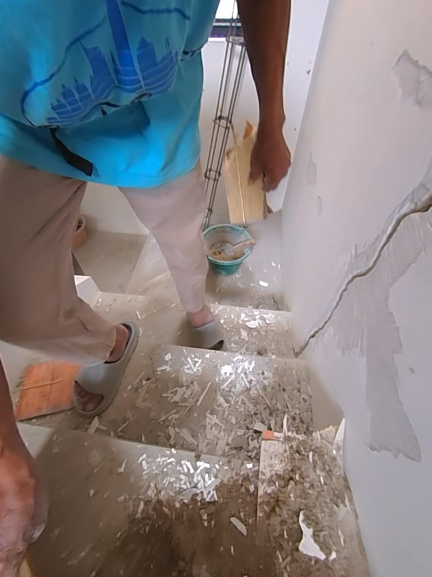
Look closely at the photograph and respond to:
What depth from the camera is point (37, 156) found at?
13.97 inches

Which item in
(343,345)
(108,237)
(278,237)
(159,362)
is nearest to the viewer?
(343,345)

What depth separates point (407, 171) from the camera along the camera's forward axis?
39.4 cm

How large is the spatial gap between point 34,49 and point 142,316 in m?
0.968

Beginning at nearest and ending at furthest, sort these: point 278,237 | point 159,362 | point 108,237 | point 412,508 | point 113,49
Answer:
point 113,49 → point 412,508 → point 159,362 → point 278,237 → point 108,237

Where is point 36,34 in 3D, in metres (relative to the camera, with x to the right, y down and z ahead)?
(-0.114, -0.162, 0.168)

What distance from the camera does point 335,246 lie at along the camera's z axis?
667 millimetres

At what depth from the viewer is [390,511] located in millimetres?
353

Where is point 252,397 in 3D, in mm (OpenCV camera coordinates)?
(101, 301, 728)

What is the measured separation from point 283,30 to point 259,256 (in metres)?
1.140

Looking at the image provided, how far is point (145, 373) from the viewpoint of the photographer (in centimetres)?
77.5

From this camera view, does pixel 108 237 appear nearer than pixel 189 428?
No

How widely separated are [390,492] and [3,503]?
498mm

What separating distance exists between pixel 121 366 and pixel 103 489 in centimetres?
32.3

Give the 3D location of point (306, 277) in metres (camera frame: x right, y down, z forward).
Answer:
(0.319, -0.038, 0.932)

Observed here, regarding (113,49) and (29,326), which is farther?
(29,326)

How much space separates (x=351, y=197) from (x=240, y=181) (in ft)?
0.841

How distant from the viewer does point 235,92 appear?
1192 mm

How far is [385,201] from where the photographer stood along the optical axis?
1.479ft

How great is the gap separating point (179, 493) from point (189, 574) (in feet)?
0.333

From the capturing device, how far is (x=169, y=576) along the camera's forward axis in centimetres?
39.6

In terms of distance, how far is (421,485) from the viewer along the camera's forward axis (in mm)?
307

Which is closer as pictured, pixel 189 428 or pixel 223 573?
pixel 223 573
